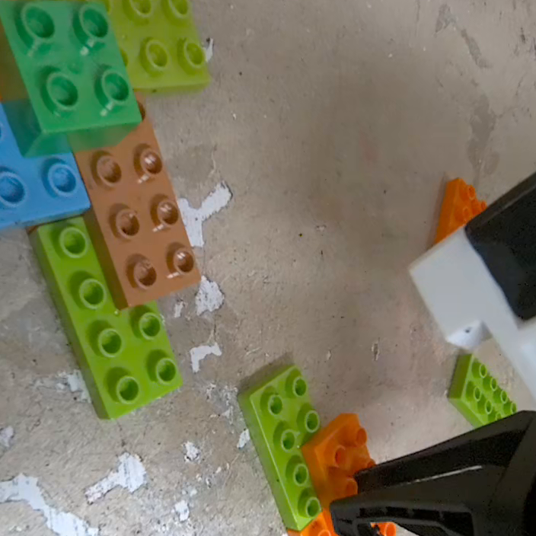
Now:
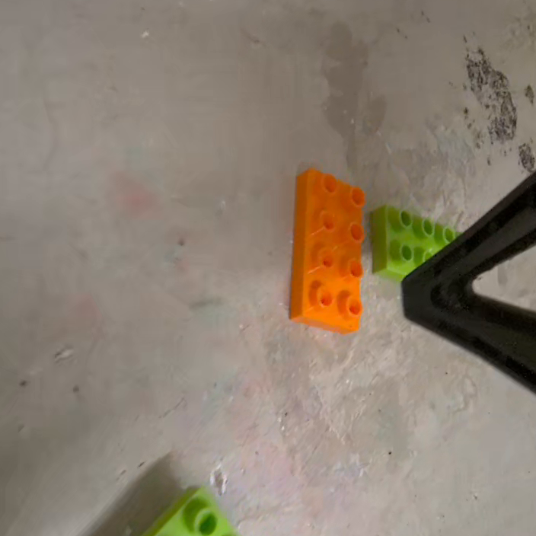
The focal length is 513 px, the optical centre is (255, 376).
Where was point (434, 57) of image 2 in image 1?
[529, 142]
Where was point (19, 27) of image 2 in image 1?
[336, 23]
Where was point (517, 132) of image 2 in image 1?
out of view
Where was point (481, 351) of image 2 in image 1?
moved
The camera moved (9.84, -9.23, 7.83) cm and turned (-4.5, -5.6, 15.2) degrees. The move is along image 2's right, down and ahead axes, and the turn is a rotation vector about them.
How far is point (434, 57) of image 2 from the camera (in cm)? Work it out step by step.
Same point in image 1: (529, 142)
Lens distortion: small, but non-square pixels can throw off triangulation
Depth by eye: about 30.1 cm
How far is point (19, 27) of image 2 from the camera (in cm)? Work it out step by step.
Same point in image 1: (336, 23)
Lens distortion: small, but non-square pixels can throw off triangulation
Depth by eye: about 17.4 cm
